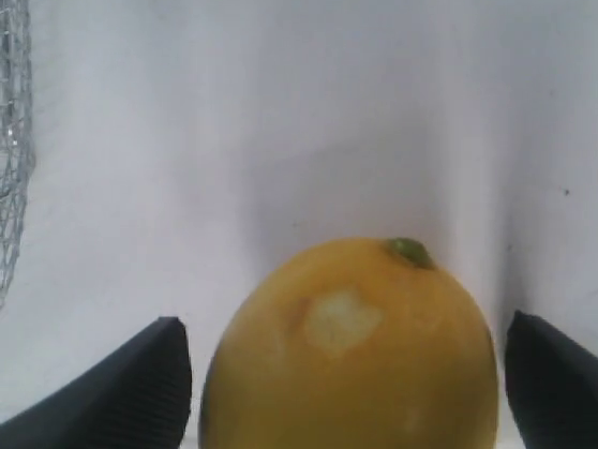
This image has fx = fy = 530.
- Could you estimate how far the lemon at (348,376) is from the fingertips of the gripper? Round it. Say it as you would aloud.
- Four centimetres
